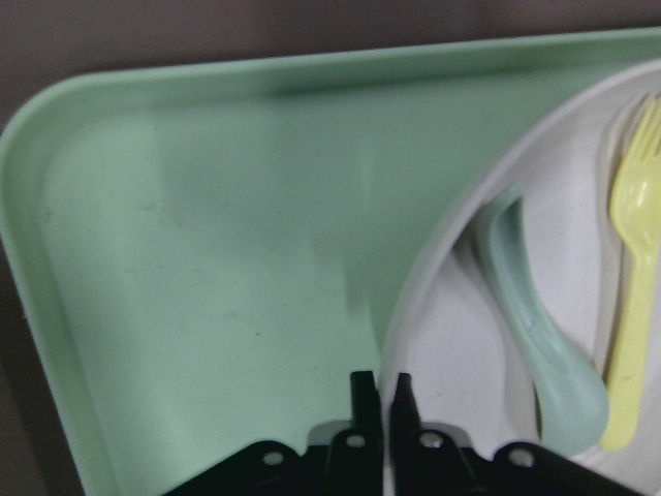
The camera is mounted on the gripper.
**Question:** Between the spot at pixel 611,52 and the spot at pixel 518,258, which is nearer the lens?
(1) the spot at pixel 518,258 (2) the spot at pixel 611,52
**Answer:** 1

